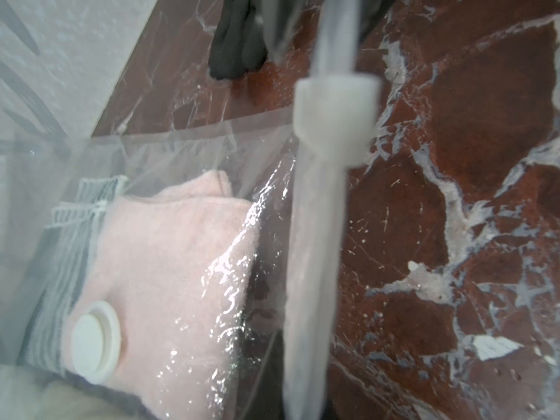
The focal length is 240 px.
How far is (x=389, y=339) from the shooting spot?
12.1cm

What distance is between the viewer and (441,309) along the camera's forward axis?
112 millimetres

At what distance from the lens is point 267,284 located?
0.552 ft

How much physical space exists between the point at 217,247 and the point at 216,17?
10.99 inches

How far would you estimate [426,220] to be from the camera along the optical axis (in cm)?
12.4

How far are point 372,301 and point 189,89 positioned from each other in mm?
287

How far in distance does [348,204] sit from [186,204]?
0.397ft

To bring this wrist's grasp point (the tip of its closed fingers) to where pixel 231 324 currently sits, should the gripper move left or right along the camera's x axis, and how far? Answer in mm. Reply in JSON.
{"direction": "left", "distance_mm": 35}

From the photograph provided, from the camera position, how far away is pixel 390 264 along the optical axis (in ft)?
0.42

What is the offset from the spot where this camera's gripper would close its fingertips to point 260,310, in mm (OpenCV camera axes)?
(-18, 17, 71)

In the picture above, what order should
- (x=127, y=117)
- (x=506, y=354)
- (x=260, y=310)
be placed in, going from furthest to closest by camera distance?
(x=127, y=117), (x=260, y=310), (x=506, y=354)

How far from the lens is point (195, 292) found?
0.519ft

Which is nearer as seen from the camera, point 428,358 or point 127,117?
point 428,358

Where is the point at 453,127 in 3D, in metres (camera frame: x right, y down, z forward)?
(0.098, -0.043, 0.126)

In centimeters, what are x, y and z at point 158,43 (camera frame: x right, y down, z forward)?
(-18.2, -23.5, 36.1)

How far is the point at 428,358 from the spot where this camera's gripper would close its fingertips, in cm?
7.2

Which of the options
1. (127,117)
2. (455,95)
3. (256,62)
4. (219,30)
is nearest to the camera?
(455,95)

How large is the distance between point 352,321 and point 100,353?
6.93 inches

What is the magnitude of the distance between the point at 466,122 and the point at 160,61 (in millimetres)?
383

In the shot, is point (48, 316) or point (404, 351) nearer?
point (404, 351)

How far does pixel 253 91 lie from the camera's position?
0.22 meters

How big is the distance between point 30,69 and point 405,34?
521mm

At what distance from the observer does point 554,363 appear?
89 mm

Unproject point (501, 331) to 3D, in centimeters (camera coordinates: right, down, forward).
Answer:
(9.8, 5.0, 9.9)

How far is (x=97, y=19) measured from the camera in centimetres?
39.6

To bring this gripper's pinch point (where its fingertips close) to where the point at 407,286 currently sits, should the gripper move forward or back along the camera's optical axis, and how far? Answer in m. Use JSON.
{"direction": "forward", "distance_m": 0.027}

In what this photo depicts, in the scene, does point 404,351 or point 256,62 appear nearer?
point 404,351
